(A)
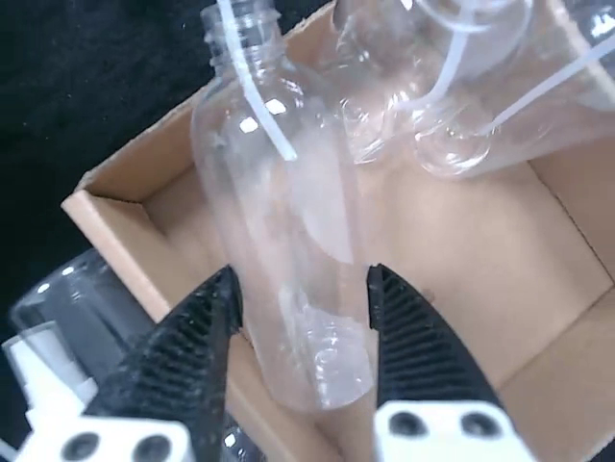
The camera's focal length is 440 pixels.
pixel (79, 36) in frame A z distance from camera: 170 mm
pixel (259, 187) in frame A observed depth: 115 mm
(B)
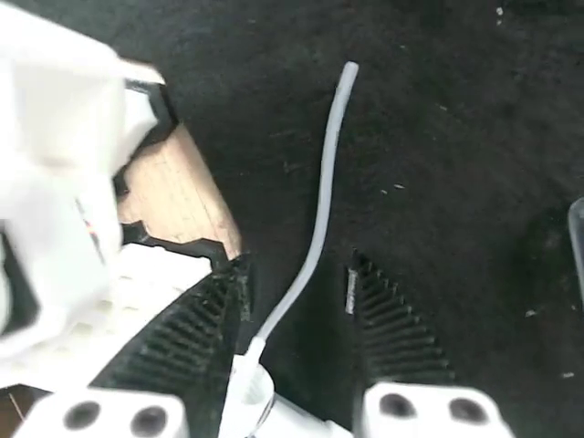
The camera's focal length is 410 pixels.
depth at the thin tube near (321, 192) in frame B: 137 mm
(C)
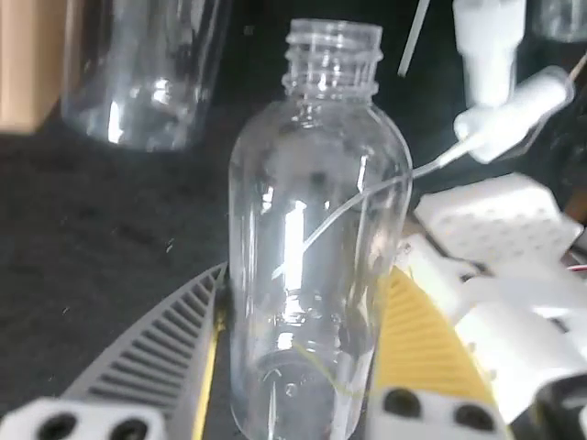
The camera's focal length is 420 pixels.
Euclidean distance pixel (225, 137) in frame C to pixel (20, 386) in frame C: 170 mm
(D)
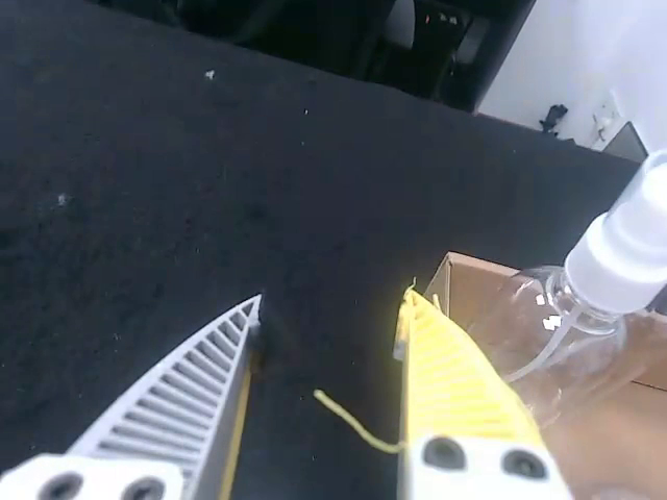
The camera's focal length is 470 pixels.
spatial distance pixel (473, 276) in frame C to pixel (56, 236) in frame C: 185 mm
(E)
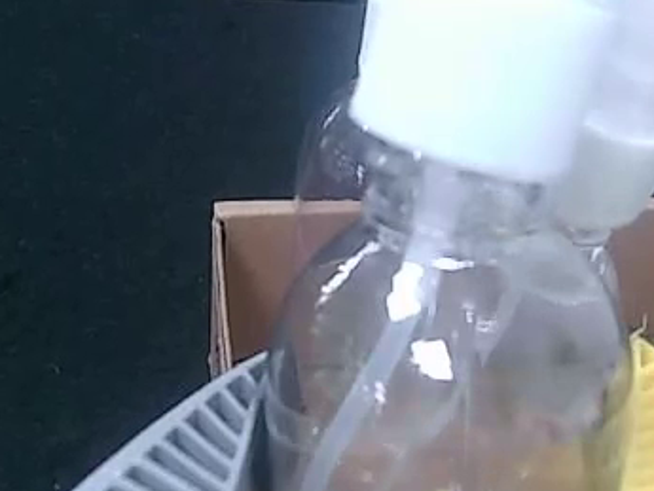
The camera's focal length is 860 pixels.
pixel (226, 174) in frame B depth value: 138 mm
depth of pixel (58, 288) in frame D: 240 mm
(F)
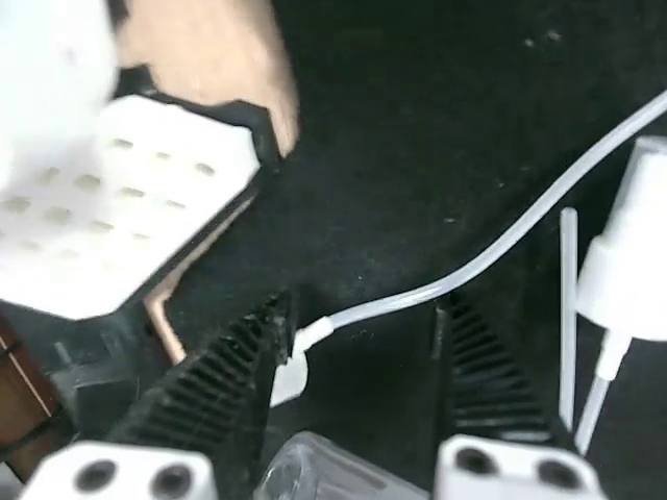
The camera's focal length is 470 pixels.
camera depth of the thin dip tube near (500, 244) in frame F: 121 mm
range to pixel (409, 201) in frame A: 180 mm
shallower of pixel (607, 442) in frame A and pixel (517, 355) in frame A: pixel (607, 442) in frame A
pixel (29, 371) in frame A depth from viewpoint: 160 mm
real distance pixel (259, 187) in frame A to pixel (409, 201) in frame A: 86 mm
